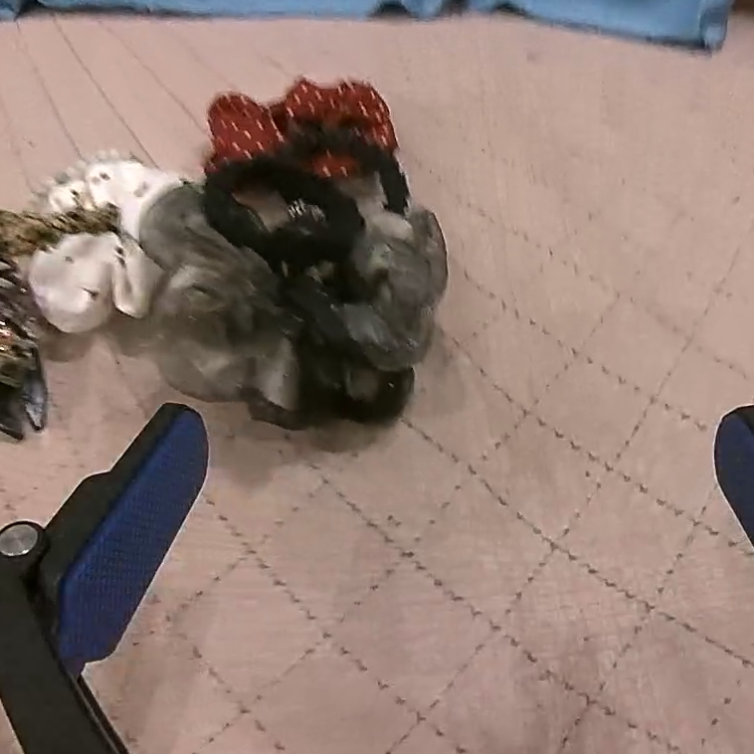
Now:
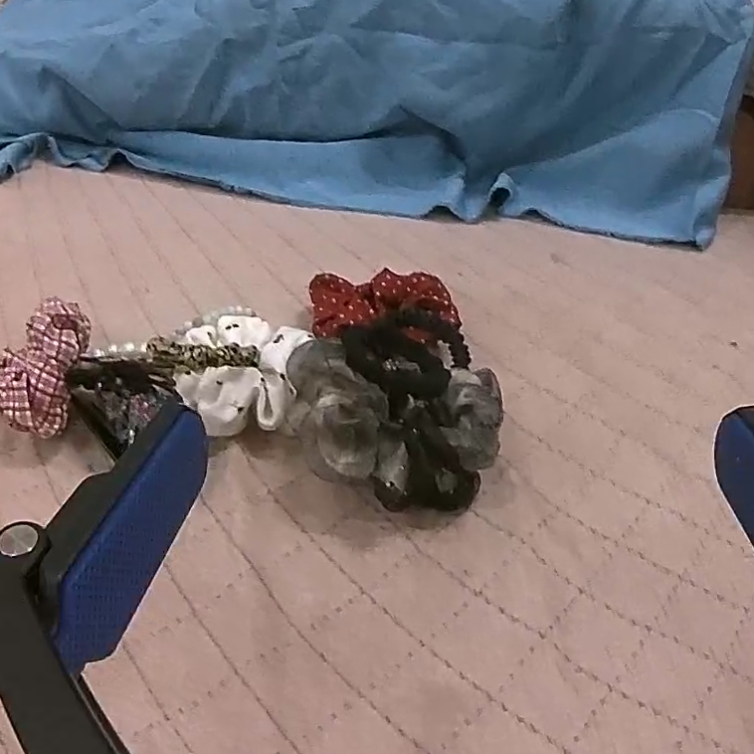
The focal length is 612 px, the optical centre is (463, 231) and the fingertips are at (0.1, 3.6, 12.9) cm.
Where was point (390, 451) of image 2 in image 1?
[269, 349]
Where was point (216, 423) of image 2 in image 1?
[68, 316]
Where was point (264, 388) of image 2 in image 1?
[120, 262]
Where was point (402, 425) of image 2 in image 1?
[286, 309]
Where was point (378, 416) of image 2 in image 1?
[256, 296]
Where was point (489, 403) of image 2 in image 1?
[415, 267]
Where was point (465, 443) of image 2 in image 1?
[372, 334]
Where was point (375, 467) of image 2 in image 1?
[249, 374]
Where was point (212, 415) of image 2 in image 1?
[61, 306]
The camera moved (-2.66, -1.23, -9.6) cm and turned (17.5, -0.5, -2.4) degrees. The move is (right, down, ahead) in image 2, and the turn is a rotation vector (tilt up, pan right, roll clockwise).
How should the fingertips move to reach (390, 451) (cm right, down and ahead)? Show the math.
In image 1: (269, 349)
Lens distortion: small
Without the rotation = (269, 349) rotated by (-17.5, 0.5, 2.4) degrees = (244, 552)
Shift in x = 244 - 390 = -146 px
Pixels from centre = 244 - 463 = -219 px
Depth = (focal length * move right - pixels from centre * move ahead) / shift = (612 * (-2.66) - (-219) * (-9.6)) / (-146) = (-1627.92 - 2102.4) / (-146) = -3730.32 / (-146) = 25.6 cm
Right of the camera ≈ -3.2 cm
Down from the camera ≈ 9.6 cm
Offset = (right, down, depth) - fingertips = (-3.2, 9.6, 25.6) - (0.1, 3.6, 12.9) = (-3.3, 6.0, 12.7) cm
Between the fingers? no
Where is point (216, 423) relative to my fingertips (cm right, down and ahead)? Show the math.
In image 1: (68, 316)
Lens distortion: too large to triangulate
Depth by eye ≈ 26.9 cm
Right of the camera ≈ -11.9 cm
Down from the camera ≈ 9.3 cm
Offset = (right, down, depth) - fingertips = (-11.9, 9.3, 26.9) - (0.1, 3.6, 12.9) = (-12.0, 5.7, 14.0) cm
Between the fingers? no
